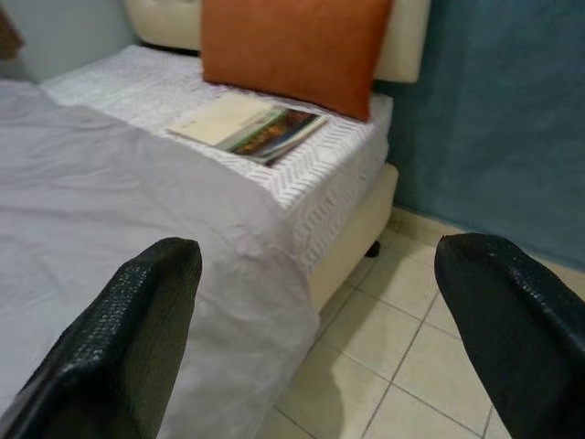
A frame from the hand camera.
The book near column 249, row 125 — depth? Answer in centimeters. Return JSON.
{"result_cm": 78.5}
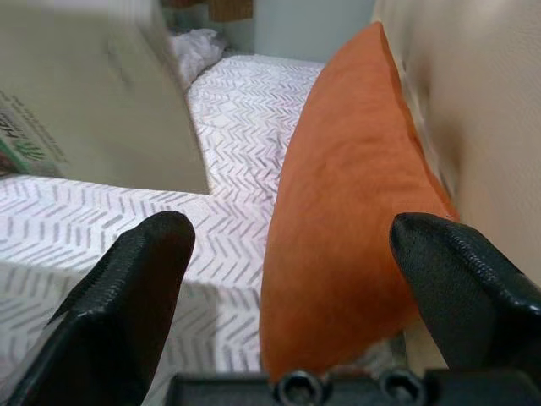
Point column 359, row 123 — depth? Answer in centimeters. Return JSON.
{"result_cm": 33.4}
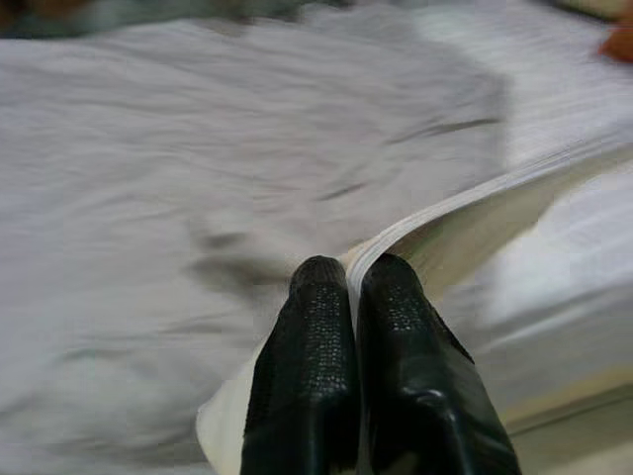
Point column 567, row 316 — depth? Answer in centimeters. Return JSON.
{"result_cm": 44.7}
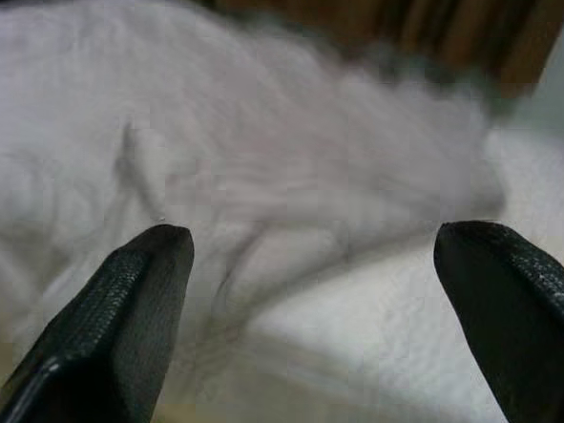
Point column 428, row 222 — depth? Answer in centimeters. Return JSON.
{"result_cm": 56.5}
